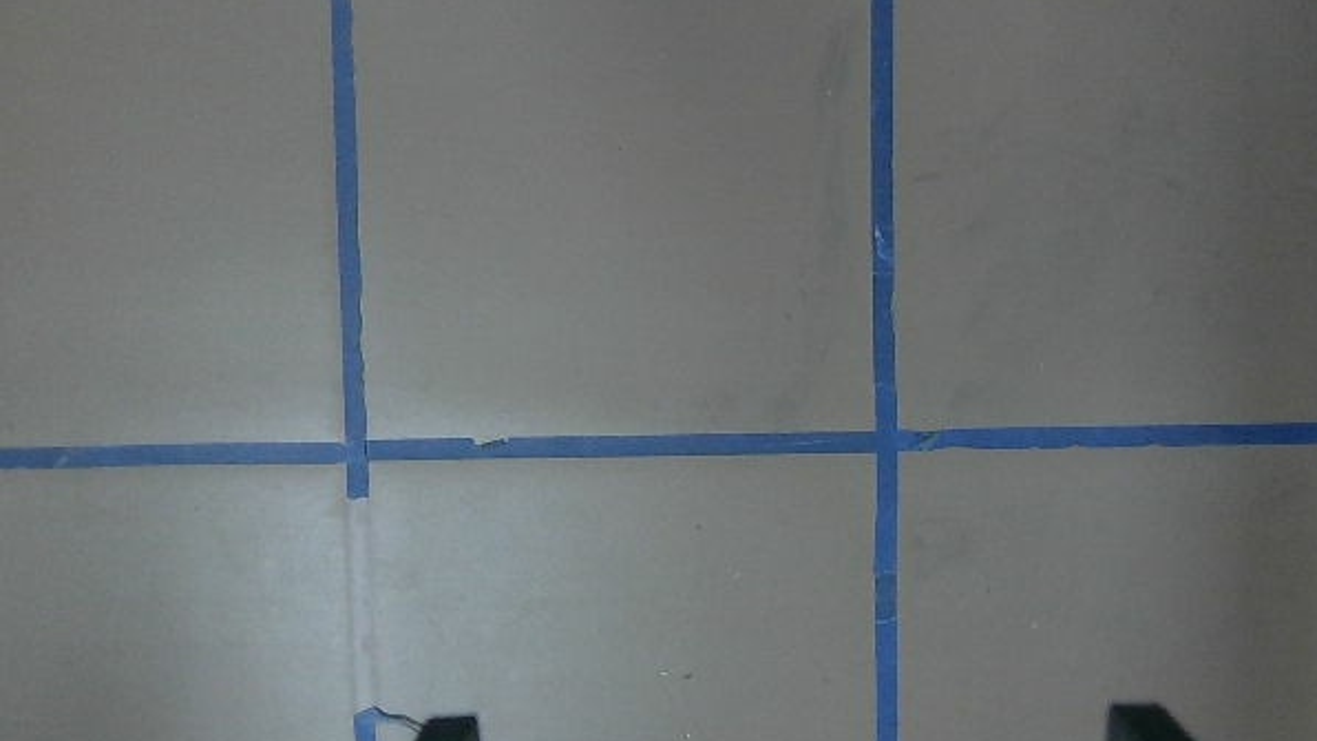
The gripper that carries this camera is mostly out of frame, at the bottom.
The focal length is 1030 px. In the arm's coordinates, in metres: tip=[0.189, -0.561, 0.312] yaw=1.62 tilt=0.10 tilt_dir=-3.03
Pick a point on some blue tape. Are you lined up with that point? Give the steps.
Blue tape: pixel (1269, 434)
Where the gripper would land: (749, 487)
Offset right in the picture ≈ 0.238 m
Offset up in the picture ≈ 0.019 m
Picture right, in the arm's axes = (cos(yaw), sin(yaw)) = (cos(1.62), sin(1.62)) = (-0.049, 0.999)
Picture up, in the arm's axes = (-sin(yaw), cos(yaw)) = (-0.999, -0.049)
Move = offset right × picture right + offset up × picture up = 0.238 × (-0.049, 0.999) + 0.019 × (-0.999, -0.049) = (-0.031, 0.237) m
Goal = tip + move = (0.189, -0.561) + (-0.031, 0.237) = (0.158, -0.324) m
Distance to move = √((-0.031)² + 0.237²) = 0.239 m
Lined up (within 0.02 m)? 0.239 ≥ 0.02, so no
